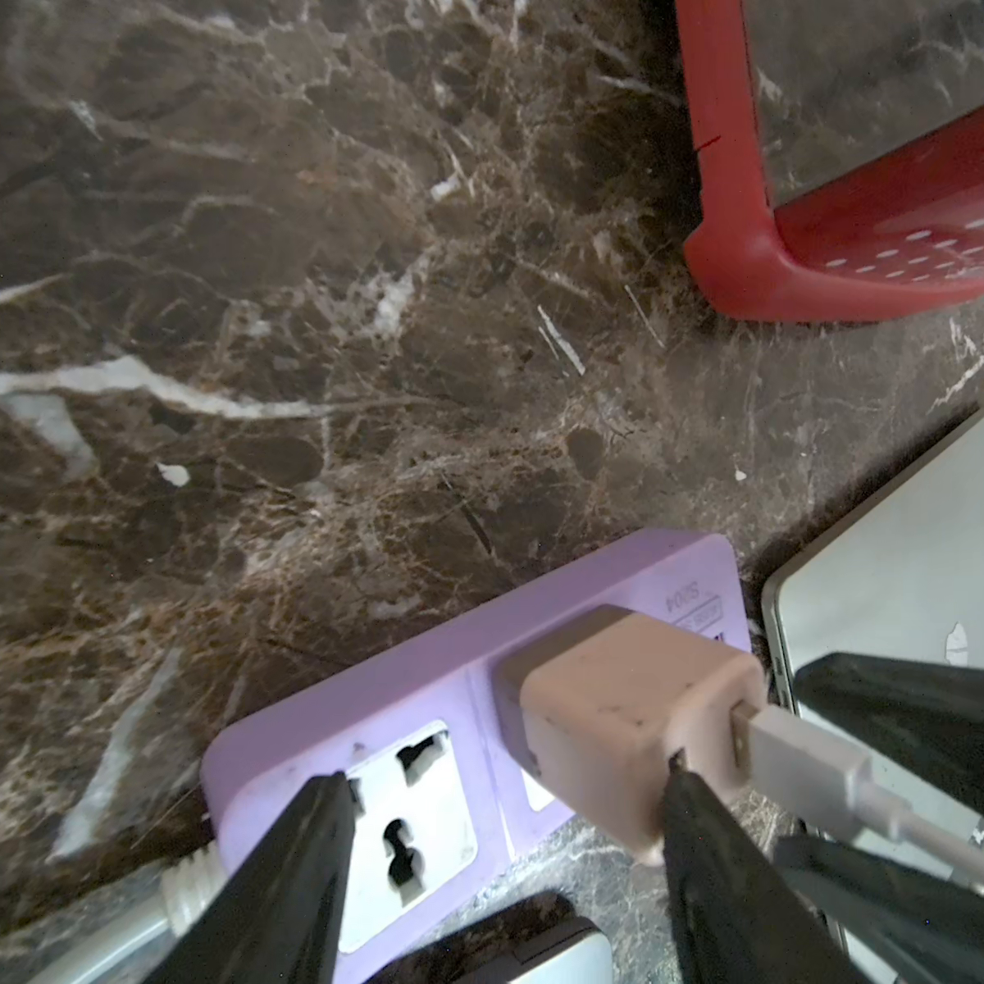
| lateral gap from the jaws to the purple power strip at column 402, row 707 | Left 21 mm. |
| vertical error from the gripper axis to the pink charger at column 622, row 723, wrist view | Up 8 mm. |
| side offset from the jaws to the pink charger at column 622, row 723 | Right 22 mm. |
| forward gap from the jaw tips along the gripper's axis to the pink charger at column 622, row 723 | 9 mm. |
